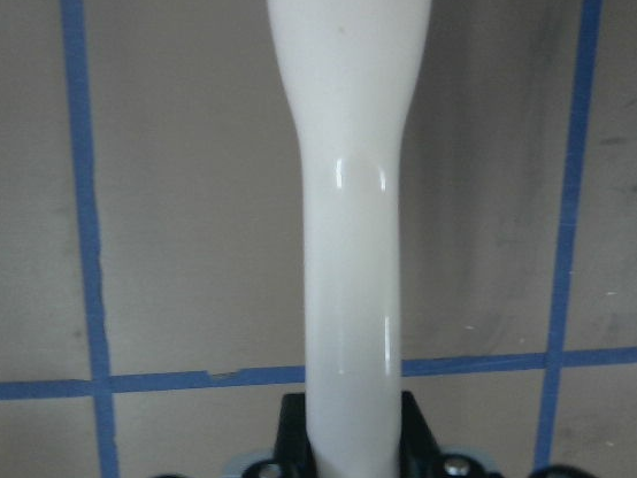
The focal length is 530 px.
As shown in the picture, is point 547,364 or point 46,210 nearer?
point 46,210

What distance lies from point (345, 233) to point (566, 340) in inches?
8.94

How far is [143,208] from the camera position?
254mm

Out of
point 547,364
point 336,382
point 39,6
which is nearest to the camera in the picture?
point 336,382

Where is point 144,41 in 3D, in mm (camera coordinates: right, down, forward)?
(-78, -89, 237)

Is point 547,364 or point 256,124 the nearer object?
point 256,124

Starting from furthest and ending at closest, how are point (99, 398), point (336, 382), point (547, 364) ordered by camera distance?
point (547, 364), point (99, 398), point (336, 382)

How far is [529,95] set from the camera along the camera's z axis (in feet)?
0.860

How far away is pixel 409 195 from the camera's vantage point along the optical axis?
0.267 metres

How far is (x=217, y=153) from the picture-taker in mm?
252

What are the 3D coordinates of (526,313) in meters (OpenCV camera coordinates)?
(0.112, 0.040, 0.290)

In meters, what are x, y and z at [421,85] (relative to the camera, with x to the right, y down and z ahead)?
(0.049, -0.073, 0.255)

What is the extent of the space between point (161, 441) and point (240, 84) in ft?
0.625

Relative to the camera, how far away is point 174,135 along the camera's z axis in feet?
0.813

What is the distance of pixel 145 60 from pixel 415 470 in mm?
203

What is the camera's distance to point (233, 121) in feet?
0.818

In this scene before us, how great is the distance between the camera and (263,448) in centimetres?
29.2

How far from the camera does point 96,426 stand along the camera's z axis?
27.8 centimetres

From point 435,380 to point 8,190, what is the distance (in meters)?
0.236

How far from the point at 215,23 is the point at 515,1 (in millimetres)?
140

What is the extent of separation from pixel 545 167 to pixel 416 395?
13.9 centimetres

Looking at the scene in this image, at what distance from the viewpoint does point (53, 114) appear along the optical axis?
9.42 inches

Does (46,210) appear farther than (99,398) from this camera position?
No
